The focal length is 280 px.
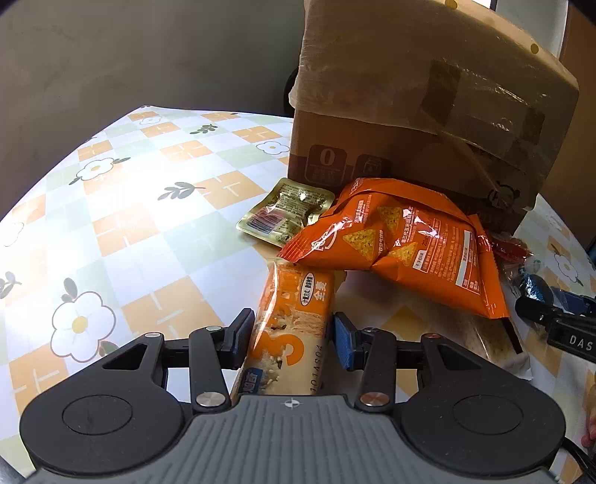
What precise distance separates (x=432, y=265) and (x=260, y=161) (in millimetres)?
234

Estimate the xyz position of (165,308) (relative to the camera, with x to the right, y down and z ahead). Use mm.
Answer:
(-85, 41, 165)

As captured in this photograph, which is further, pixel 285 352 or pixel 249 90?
pixel 249 90

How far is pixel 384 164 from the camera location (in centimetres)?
24.3

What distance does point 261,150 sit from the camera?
33.4 cm

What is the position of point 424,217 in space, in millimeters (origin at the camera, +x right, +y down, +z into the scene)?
(88, -20, 171)

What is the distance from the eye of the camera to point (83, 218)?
211 mm

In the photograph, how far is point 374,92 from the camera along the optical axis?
0.188 m

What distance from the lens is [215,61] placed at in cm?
96.4

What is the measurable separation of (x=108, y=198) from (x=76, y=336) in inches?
6.19

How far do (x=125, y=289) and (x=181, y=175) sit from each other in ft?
0.505

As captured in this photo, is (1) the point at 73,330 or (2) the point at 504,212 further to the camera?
(2) the point at 504,212

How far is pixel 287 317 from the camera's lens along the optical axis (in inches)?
5.05

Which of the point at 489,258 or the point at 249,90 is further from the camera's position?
the point at 249,90

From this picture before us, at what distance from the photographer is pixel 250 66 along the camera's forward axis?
43.66 inches

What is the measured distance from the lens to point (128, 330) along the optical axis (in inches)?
5.81

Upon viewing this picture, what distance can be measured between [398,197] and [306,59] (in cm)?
13.5

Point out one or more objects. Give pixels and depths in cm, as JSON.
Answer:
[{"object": "small gold sachet", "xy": [285, 212], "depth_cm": 24.0}, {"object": "orange chip bag", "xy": [395, 242], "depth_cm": 16.4}, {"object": "checkered counter", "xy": [123, 208], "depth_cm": 22.8}, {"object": "orange bread packet", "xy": [289, 328], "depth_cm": 12.5}, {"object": "taped cardboard box", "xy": [421, 111], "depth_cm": 19.4}]
